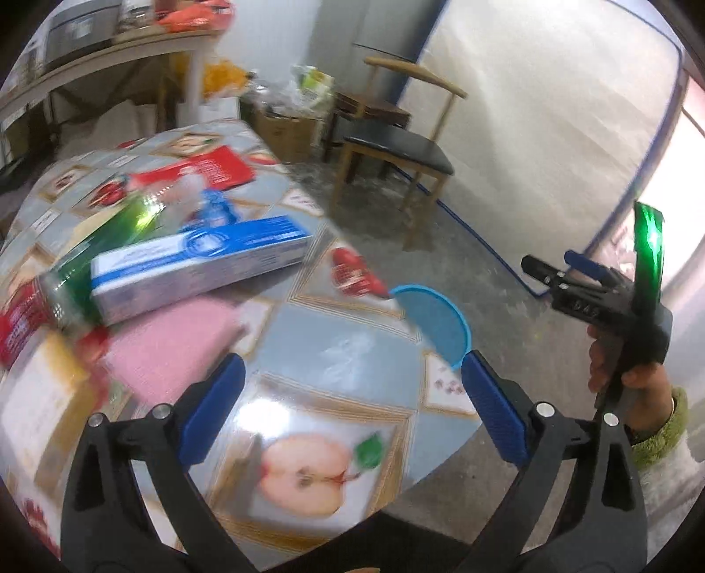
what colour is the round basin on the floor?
The basin is light blue with a brighter blue rim.

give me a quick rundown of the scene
A table with a fruit-patterned cover has packages and a bottle piled on its left side. Beyond it there's a chair and some clutter on a grey floor, and a hand on the right is holding a black device with a green light. Black gripper fingers with blue pads reach in from the bottom.

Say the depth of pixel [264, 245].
I'd estimate 22.3 cm.

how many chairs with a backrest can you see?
Just one.

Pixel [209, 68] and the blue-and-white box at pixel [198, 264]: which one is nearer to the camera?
It looks like the blue-and-white box at pixel [198, 264] is nearer.

